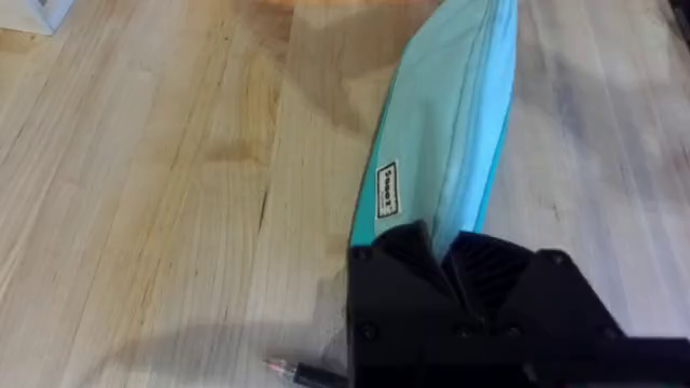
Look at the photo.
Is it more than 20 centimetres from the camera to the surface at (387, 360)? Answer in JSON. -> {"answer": false}
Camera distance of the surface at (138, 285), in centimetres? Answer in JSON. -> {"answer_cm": 23.6}
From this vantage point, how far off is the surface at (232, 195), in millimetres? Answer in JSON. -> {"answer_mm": 266}
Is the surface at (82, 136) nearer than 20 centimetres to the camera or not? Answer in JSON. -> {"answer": false}
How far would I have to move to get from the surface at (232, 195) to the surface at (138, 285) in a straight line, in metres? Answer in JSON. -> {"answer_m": 0.078}
